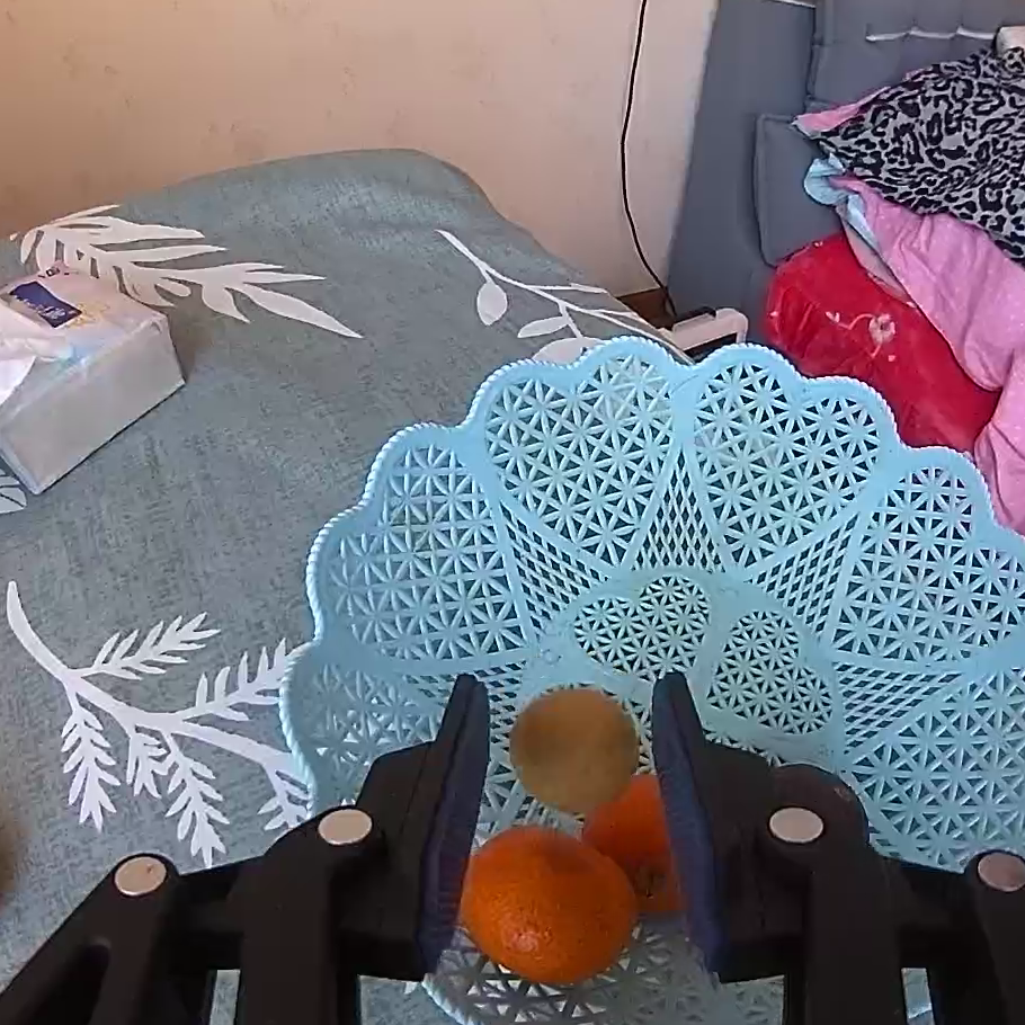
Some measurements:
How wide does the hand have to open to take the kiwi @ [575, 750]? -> 3.3 cm.
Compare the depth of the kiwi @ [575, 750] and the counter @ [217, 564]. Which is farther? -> The counter.
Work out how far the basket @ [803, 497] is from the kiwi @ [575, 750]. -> 12.6 cm.
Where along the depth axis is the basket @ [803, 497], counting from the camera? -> 23.5 cm.
